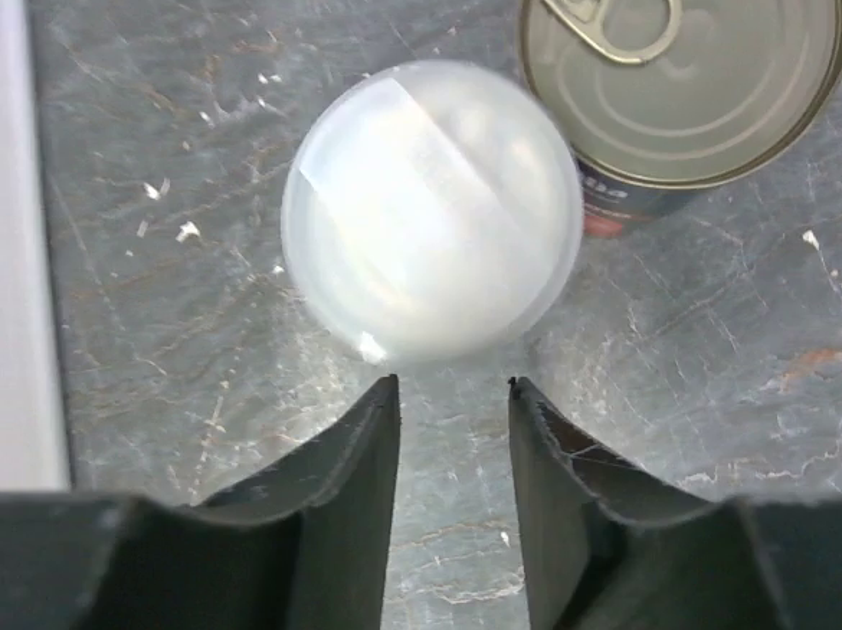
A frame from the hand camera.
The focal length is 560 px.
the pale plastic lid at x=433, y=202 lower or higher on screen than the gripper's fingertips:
Higher
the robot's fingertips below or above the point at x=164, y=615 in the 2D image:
Above
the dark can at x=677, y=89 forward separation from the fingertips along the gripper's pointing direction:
45 millimeters
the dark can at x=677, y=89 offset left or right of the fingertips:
Right 53 millimeters
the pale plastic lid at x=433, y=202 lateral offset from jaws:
Left 4 millimeters
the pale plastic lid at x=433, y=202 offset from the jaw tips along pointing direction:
17 millimeters
